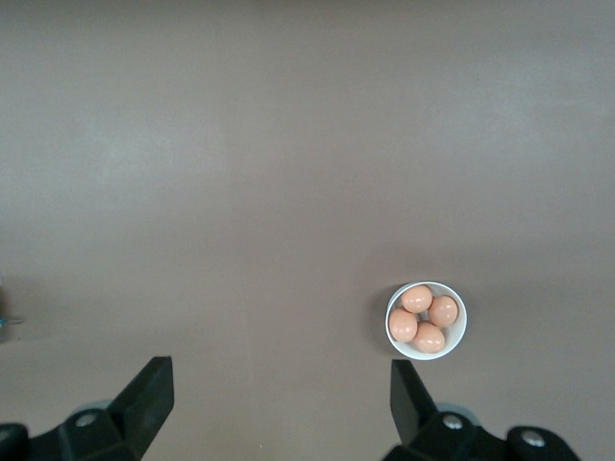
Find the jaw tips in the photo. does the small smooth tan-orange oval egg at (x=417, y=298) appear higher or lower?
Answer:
In the photo, the small smooth tan-orange oval egg at (x=417, y=298) appears higher than the jaw tips.
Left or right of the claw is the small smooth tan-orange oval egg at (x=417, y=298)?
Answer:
From what I can see, right.
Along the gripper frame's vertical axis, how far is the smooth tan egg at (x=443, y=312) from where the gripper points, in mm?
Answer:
It's 101 millimetres down.
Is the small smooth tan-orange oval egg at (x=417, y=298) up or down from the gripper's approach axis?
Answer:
It's down in the gripper's frame.
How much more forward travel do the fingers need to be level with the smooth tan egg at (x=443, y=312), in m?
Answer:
Still 0.367 metres.
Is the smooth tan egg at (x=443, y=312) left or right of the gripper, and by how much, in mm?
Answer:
It's 209 millimetres right.
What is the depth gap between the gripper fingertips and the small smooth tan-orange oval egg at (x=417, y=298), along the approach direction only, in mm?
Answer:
I'd say 363 millimetres.
